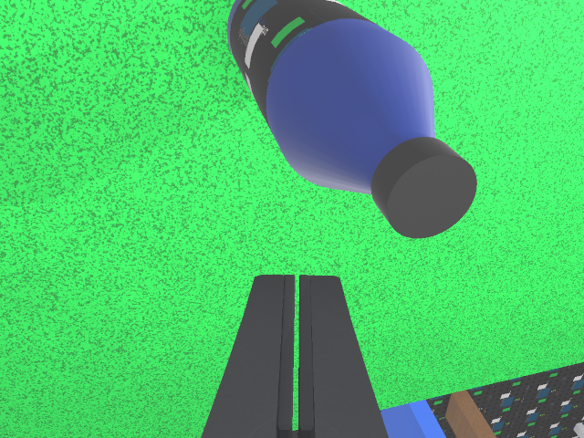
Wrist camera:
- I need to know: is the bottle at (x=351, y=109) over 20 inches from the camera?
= no
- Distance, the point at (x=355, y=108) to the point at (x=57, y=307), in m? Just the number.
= 0.344
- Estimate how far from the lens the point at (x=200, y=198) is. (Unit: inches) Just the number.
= 15.1
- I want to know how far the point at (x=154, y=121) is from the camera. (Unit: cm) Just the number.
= 34.0
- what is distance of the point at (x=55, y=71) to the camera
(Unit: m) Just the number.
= 0.307
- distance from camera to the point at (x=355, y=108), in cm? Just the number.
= 16.8
